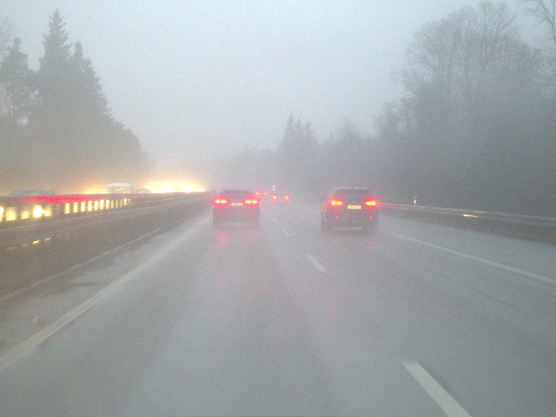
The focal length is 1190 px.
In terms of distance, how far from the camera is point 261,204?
4597cm

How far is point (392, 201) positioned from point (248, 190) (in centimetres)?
661

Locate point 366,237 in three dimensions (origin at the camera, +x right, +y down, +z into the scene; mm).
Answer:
(3114, 1003, 41876)

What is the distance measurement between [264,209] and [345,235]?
16.9 ft

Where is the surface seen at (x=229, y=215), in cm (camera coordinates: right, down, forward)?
(-188, 27, 4604)

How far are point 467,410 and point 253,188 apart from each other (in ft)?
124

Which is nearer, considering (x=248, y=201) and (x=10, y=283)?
(x=10, y=283)

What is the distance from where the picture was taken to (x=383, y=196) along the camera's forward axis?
42.0 m

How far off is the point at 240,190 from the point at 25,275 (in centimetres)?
2845

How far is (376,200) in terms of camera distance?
4195cm

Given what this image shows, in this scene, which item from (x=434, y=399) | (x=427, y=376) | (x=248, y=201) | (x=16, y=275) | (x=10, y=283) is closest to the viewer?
(x=434, y=399)

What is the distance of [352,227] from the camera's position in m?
41.9

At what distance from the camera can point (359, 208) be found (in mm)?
41916

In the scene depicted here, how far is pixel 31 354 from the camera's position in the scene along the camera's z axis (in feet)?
35.9

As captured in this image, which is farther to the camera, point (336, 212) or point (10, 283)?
point (336, 212)

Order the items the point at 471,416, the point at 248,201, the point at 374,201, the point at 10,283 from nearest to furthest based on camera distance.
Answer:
the point at 471,416 → the point at 10,283 → the point at 374,201 → the point at 248,201

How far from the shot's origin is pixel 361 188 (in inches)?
1649

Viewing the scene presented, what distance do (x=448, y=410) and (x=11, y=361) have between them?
4.18 metres

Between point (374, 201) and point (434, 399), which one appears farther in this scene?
point (374, 201)

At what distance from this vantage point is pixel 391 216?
1651 inches

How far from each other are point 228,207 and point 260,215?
4.19ft

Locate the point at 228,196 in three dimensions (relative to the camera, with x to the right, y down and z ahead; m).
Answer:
(-1.90, -0.48, 46.06)

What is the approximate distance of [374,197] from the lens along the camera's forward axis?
41850mm
